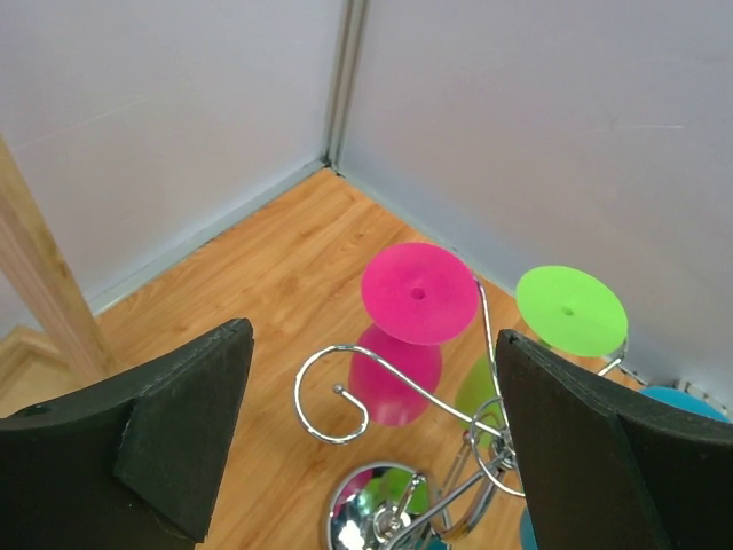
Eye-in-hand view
please estimate depth for the rack located at column 367, row 517
About 48.9cm from the camera.
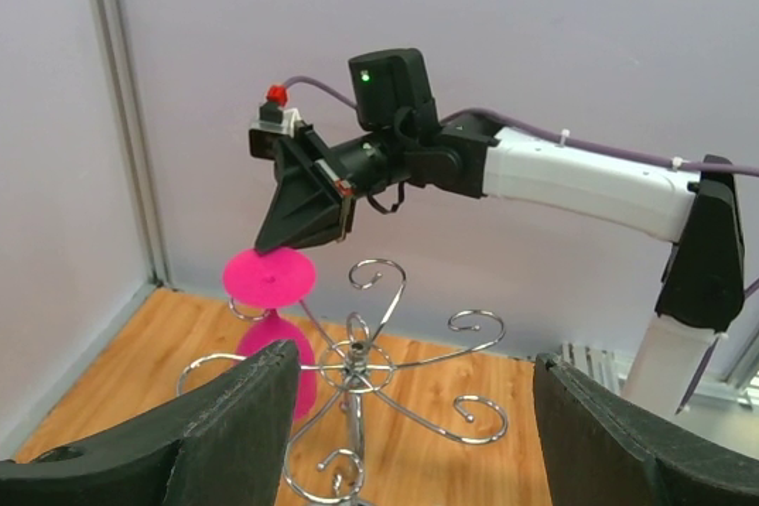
please estimate depth for the rack located at column 356, row 368
About 42.6cm from the camera.
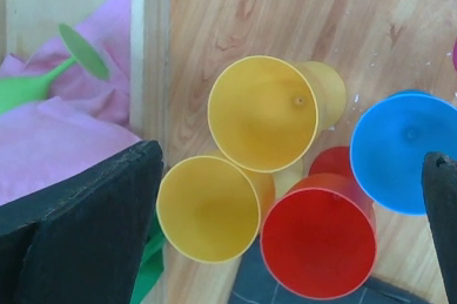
please estimate depth for the cups located at column 318, row 235
About 39.4cm from the camera.
